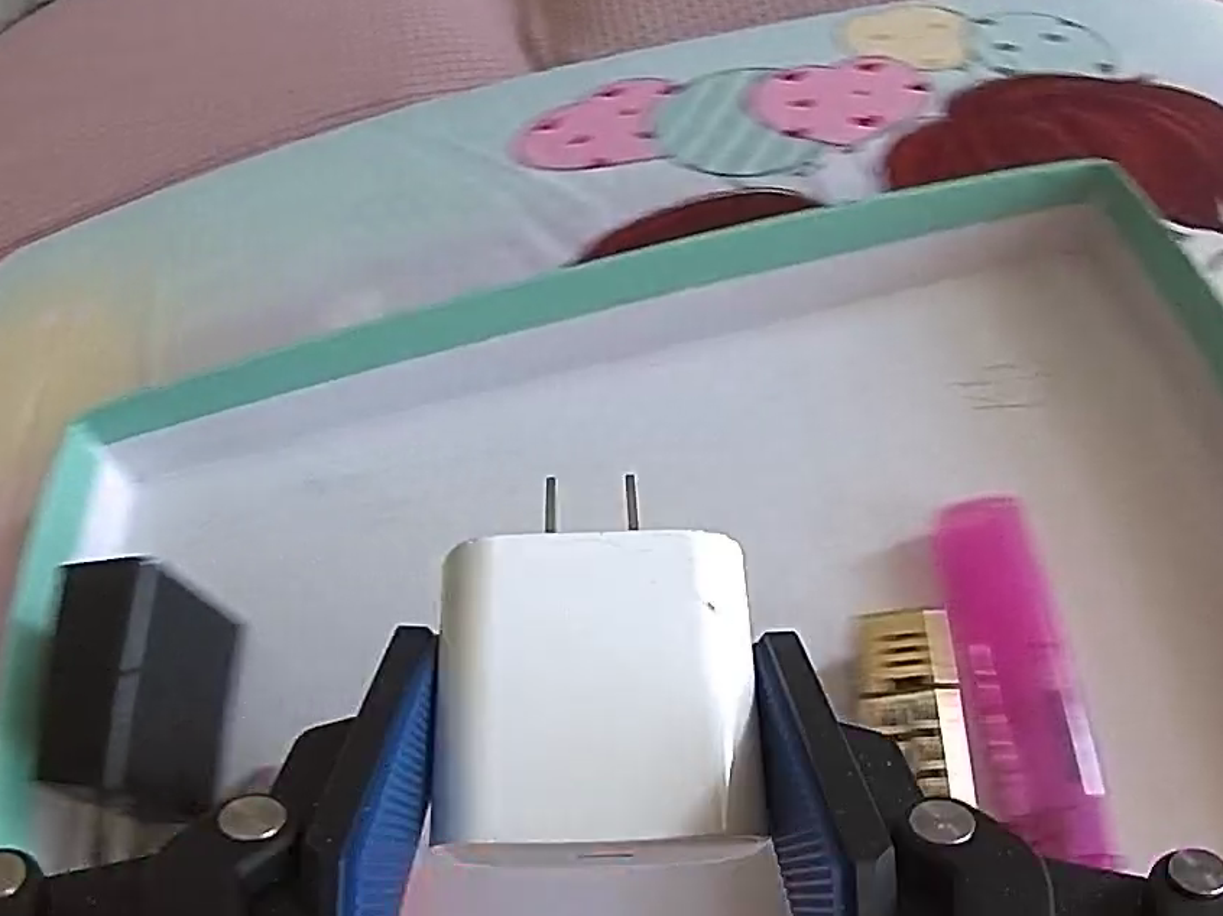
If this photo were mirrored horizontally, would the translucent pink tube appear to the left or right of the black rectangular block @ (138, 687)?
left
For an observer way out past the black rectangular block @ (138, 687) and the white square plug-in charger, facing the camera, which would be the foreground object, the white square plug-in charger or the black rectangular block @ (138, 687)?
the black rectangular block
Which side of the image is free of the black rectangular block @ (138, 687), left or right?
right
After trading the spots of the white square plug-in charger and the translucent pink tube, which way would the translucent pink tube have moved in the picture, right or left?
left
